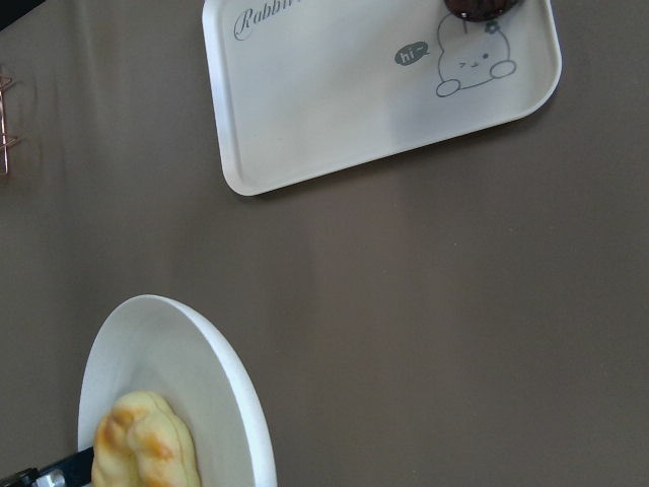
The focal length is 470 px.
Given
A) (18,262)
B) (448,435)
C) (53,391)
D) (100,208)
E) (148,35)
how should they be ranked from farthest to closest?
(18,262), (53,391), (100,208), (148,35), (448,435)

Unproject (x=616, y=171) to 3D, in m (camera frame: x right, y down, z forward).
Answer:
(0.194, -0.047, 0.313)

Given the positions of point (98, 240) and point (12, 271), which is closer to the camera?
point (98, 240)

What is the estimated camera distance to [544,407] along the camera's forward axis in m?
0.336

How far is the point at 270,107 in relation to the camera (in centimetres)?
45.3

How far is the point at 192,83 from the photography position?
0.508 metres

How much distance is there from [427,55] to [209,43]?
0.767 ft

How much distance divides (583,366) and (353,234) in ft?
0.656

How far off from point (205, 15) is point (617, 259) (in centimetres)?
43.5

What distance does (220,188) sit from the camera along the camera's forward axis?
1.602ft

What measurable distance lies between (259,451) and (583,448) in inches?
9.21

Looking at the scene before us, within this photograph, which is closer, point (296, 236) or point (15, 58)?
point (296, 236)

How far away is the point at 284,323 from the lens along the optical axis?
0.448 metres

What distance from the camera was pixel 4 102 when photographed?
0.699 metres

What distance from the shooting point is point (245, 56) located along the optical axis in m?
0.468

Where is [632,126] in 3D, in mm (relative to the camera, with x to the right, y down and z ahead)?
(202, -76, 308)

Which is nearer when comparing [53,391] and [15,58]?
[53,391]

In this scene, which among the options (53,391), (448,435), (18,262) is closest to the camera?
(448,435)

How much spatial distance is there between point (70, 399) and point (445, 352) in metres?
0.512

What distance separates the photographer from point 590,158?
321mm

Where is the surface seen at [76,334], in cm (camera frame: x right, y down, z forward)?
(-32.6, 12.1, 61.2)

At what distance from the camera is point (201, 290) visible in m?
0.502

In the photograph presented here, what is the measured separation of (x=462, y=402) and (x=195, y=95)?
1.317 feet
